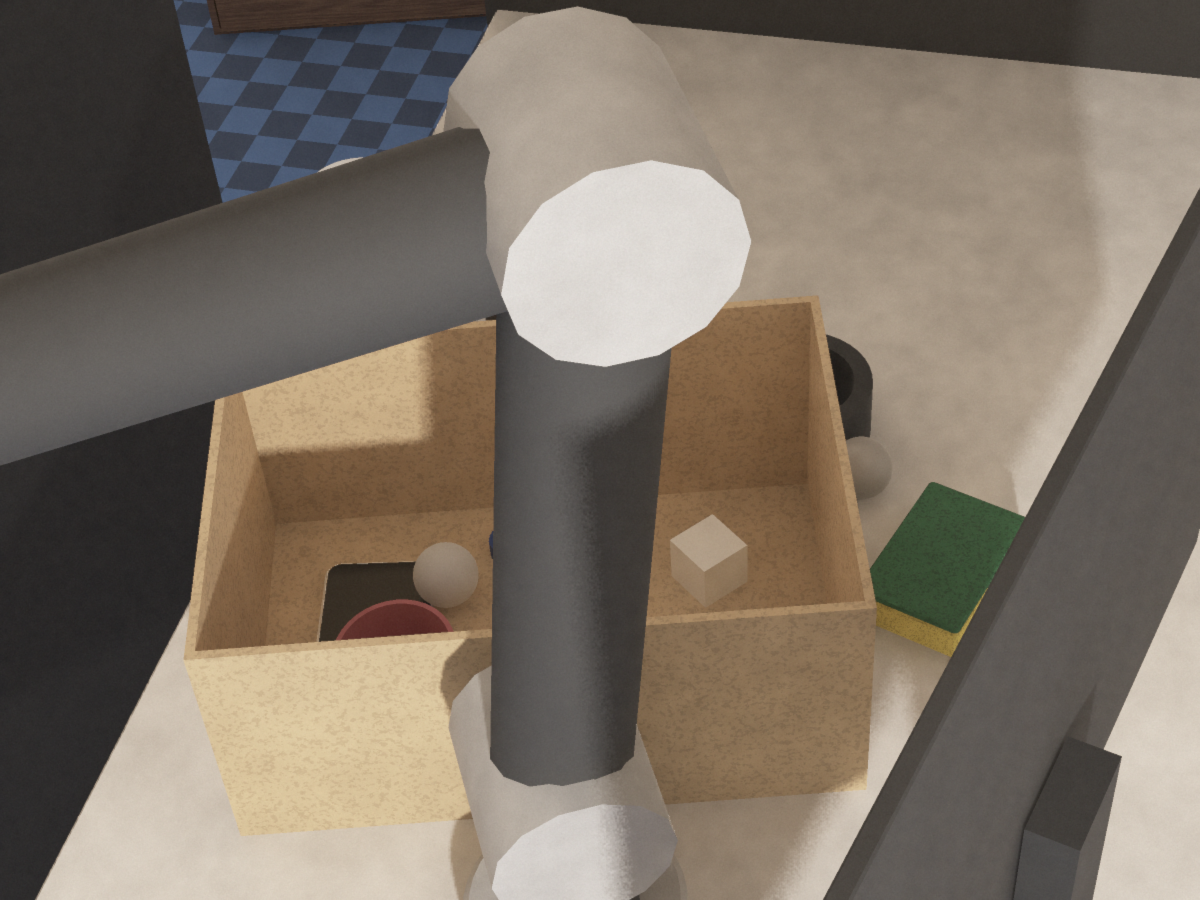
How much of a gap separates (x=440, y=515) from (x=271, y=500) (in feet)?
0.380

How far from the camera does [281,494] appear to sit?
1395 mm

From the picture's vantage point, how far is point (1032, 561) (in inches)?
27.64

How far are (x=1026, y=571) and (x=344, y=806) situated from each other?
2.058 ft

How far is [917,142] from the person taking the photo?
1678 mm

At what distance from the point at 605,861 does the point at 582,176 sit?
0.434 meters

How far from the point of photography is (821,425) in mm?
1283

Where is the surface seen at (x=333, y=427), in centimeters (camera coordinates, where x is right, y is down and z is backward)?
(-17.6, -1.5, -135.2)

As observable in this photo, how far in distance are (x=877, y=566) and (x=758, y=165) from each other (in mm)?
469

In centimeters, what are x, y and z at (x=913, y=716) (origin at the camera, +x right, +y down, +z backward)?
(19.5, 16.6, -127.1)

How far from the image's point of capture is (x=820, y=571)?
53.34 inches

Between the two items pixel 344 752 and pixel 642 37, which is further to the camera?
pixel 344 752

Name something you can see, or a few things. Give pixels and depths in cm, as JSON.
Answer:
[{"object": "ball", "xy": [869, 466], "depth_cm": 137.2}]

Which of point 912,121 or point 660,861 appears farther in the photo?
point 912,121

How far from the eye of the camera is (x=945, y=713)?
65.1 cm

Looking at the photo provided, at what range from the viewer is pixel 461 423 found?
1.355 metres

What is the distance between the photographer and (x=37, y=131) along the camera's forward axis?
175.4 cm

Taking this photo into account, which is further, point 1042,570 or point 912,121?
point 912,121
